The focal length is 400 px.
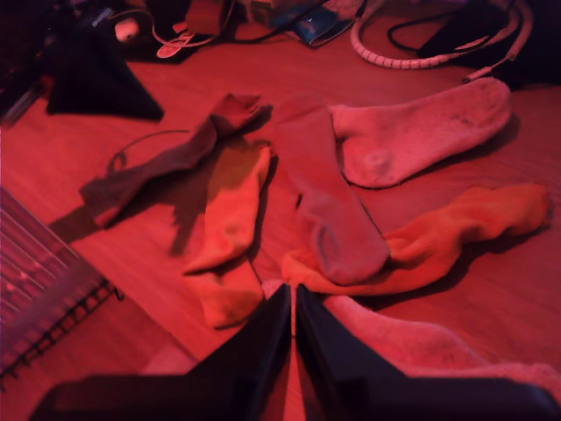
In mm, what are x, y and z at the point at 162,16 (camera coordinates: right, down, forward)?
(-229, -363, 738)

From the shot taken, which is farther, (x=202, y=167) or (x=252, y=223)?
(x=202, y=167)

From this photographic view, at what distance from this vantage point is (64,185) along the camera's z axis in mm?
510

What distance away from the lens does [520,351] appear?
0.866 feet

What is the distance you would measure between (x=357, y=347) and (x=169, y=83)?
2.031 ft

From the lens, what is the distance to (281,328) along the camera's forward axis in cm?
9.9

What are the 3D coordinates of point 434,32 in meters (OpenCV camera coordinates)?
(0.201, -0.245, 0.543)

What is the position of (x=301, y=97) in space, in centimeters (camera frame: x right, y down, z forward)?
(1.7, -13.6, 47.1)

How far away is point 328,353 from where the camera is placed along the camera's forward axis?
0.086 meters

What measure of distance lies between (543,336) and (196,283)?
0.249m

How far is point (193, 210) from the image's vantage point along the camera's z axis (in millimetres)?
426

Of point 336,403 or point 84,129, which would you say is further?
point 84,129

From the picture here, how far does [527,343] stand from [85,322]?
54.57 inches

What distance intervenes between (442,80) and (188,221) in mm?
339

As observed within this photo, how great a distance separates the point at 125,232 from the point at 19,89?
18.7 centimetres

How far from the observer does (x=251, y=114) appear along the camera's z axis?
493mm

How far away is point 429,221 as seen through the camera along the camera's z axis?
31.1cm

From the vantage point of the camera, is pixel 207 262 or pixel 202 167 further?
pixel 202 167

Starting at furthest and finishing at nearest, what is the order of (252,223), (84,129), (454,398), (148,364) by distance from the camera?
(148,364) → (84,129) → (252,223) → (454,398)

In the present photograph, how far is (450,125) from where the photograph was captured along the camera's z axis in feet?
1.290

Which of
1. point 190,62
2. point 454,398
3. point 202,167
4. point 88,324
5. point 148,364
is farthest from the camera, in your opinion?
point 88,324

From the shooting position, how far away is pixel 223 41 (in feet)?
2.242

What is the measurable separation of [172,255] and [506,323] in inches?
11.43
